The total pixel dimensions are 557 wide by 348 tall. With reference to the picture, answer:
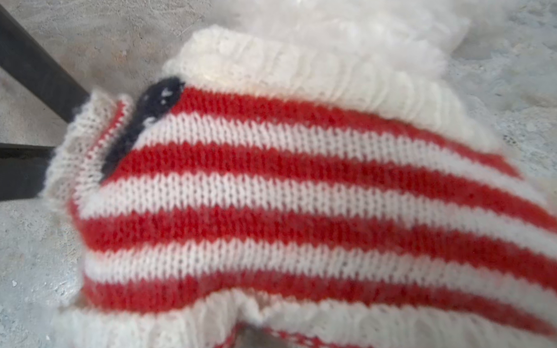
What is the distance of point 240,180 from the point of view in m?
0.075

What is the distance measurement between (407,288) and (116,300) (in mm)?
70

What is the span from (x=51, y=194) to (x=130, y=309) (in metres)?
0.036

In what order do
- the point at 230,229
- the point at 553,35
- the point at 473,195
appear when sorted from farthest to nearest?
the point at 553,35 > the point at 473,195 > the point at 230,229

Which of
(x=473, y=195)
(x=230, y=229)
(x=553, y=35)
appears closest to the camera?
(x=230, y=229)

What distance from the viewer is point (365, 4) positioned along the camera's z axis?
117mm

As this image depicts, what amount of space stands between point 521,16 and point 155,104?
258 mm

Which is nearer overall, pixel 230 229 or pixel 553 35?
pixel 230 229

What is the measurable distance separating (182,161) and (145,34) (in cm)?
18.6

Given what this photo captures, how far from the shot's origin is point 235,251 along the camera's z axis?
73 mm

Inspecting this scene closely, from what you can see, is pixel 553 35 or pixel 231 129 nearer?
pixel 231 129

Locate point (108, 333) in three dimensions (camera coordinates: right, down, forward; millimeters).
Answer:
(-40, 35, 67)

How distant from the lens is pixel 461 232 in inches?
3.49

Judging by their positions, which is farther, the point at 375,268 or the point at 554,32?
the point at 554,32

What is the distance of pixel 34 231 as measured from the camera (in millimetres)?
152

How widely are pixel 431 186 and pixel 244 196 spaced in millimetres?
49

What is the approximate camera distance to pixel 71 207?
7.1 centimetres

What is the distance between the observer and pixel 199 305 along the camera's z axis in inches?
2.85

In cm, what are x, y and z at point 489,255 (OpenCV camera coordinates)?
(4.9, 1.8, 8.9)

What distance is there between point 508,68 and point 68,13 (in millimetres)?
315

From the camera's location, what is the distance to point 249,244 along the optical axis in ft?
0.241

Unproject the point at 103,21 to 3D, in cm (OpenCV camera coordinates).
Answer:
(-14.0, -11.4, 21.7)

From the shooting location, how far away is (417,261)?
0.276 feet
